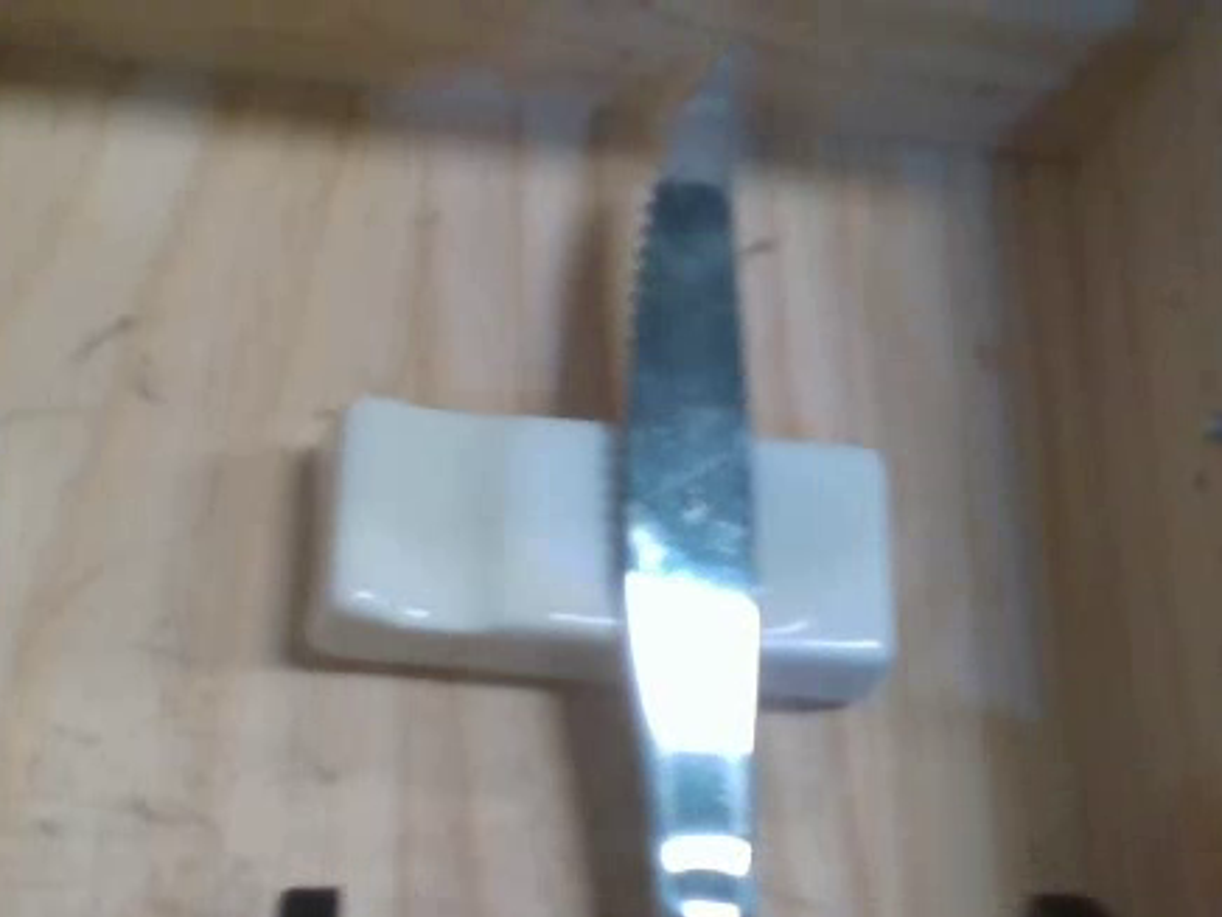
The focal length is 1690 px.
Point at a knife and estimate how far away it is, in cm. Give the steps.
Location: (685, 447)
Endpoints: (627, 645), (759, 639)
Size in the image = sqrt((759 - 627)^2 + (645 - 639)^2) = 132 px
True size: about 1.7 cm
Depth = focal length * true size / size in the image = 1690 * 1.7 / 132 = 21.8 cm
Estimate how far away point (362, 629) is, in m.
0.216
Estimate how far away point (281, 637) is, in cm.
22.6
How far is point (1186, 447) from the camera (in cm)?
22.4
